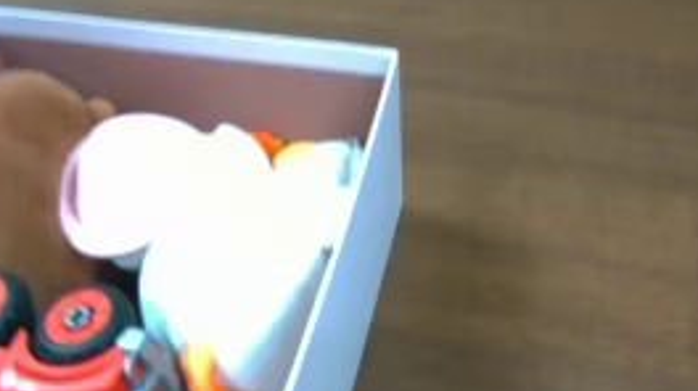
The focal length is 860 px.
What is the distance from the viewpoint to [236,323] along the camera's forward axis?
29.2 centimetres

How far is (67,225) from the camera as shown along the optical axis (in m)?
0.336

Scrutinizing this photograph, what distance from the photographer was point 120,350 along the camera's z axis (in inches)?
11.07

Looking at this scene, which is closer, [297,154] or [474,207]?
[297,154]

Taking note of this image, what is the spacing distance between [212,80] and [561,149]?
176 millimetres

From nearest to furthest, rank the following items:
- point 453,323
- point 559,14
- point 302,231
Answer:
1. point 302,231
2. point 453,323
3. point 559,14

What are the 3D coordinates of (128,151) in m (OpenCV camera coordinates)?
(-0.087, -0.017, 0.344)

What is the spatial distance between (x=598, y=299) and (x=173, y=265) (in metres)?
0.179

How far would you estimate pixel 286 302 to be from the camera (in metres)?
0.292

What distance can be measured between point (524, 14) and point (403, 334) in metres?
0.235

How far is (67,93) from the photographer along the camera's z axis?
1.204 ft

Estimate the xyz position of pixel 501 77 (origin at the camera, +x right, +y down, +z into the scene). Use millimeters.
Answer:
(84, -64, 467)

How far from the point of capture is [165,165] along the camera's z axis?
13.46 inches

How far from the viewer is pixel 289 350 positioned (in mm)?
294

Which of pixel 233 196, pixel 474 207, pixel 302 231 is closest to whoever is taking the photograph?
pixel 302 231

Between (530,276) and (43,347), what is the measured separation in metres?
0.201

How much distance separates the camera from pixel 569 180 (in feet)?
1.352

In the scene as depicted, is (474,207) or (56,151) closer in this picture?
(56,151)

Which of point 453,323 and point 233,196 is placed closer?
point 233,196

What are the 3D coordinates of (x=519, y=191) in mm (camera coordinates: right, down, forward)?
(82, -2, 409)

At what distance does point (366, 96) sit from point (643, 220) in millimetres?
144

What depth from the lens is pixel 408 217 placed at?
403 millimetres

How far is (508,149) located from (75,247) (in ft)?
0.697
